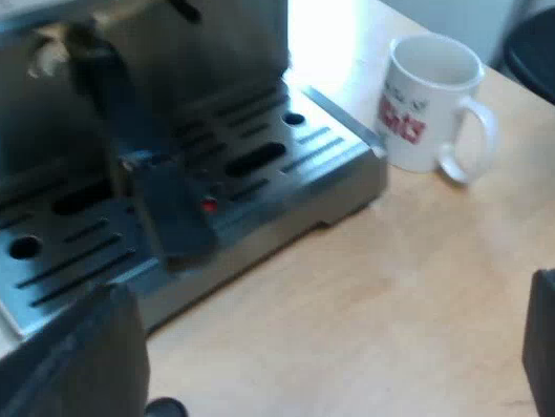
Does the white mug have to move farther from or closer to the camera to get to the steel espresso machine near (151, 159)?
Closer.

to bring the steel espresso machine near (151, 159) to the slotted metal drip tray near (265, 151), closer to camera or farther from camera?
Farther.

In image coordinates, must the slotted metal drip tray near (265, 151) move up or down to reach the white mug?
Up.

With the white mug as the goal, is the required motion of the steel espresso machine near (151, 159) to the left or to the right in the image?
Right.

